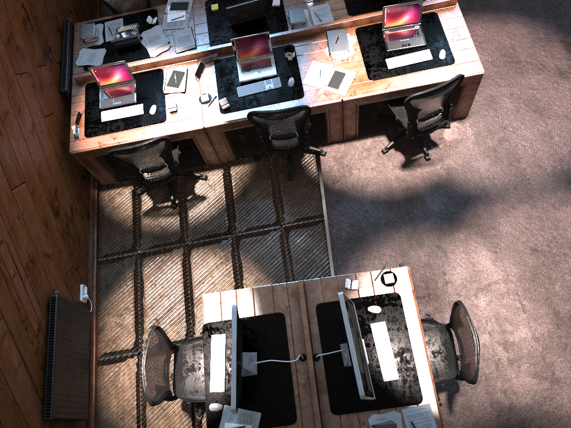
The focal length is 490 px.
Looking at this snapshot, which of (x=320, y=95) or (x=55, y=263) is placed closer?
(x=55, y=263)

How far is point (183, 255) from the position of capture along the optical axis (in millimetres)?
5133

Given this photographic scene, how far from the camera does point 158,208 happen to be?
538 centimetres

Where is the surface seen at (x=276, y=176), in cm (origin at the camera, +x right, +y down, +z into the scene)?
(-9, -40, 537)

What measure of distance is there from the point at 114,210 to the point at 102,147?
2.72 feet

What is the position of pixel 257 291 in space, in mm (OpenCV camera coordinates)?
(-230, 643, 4116)

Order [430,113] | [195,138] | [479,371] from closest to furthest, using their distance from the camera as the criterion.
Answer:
[479,371], [430,113], [195,138]

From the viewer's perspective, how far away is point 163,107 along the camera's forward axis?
196 inches

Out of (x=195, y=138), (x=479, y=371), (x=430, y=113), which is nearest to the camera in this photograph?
(x=479, y=371)

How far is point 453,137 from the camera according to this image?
5.28m

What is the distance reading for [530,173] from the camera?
5018mm

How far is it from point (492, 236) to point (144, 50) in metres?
4.07

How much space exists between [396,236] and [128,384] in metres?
2.95

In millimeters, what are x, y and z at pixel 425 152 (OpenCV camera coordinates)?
(1464, -640, 5181)

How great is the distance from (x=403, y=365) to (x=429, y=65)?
284cm

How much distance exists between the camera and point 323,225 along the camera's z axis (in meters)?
5.07

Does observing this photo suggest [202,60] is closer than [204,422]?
No

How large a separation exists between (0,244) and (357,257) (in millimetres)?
3094

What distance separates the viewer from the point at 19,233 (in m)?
4.02

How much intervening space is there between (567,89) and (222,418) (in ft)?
15.9

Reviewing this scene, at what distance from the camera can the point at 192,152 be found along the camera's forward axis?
5.61 m

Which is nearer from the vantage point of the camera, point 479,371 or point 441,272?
point 479,371

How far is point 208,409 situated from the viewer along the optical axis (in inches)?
149
